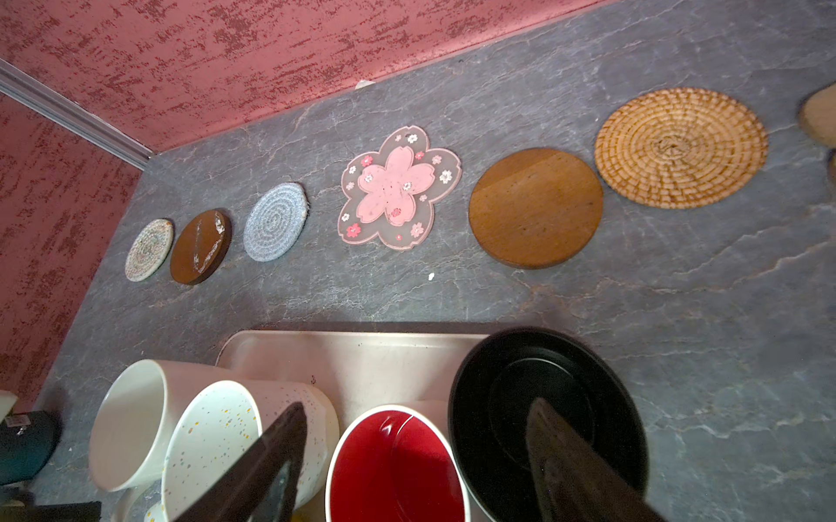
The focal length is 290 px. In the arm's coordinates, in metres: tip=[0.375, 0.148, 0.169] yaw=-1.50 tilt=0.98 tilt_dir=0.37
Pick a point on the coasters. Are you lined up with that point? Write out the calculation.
Coasters: pixel (400, 186)
Going straight down, the gripper lands at: (463, 417)
Gap right in the picture ≈ -0.079 m
Gap up in the picture ≈ 0.216 m
Picture right, in the arm's axes = (cos(yaw), sin(yaw)) = (cos(-1.50), sin(-1.50)) = (0.071, -0.997)
Picture up, in the arm's axes = (-sin(yaw), cos(yaw)) = (0.997, 0.071)
Move = gap right * picture right + gap up * picture up = -0.079 * (0.071, -0.997) + 0.216 * (0.997, 0.071) = (0.210, 0.094) m
Target = tip + move = (0.375, 0.148) + (0.210, 0.094) = (0.585, 0.242) m
Distance to move = sqrt(0.210^2 + 0.094^2) = 0.230 m
Lined up (within 0.02 m)? 0.230 >= 0.02, so no
